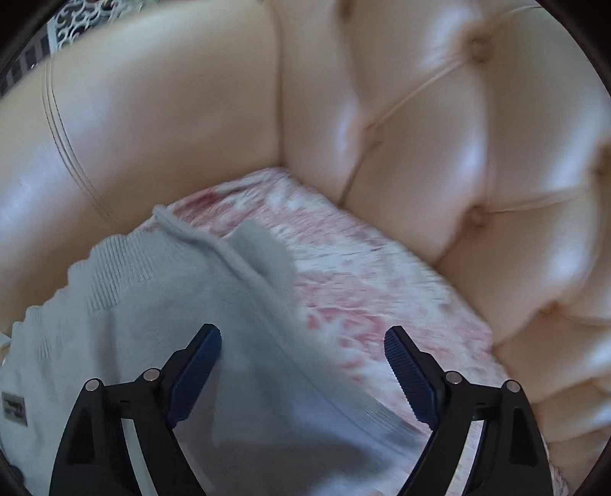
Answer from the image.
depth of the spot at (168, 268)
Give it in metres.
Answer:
Depth: 0.140 metres.
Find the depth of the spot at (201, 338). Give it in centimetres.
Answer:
Maybe 9.2 centimetres.
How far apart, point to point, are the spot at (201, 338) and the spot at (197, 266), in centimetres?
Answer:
I'd say 6.6 centimetres.
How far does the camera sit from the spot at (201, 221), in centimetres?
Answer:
19.3 centimetres.
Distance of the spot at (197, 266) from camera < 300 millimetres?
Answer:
yep
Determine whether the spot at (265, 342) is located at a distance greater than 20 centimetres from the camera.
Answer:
nope
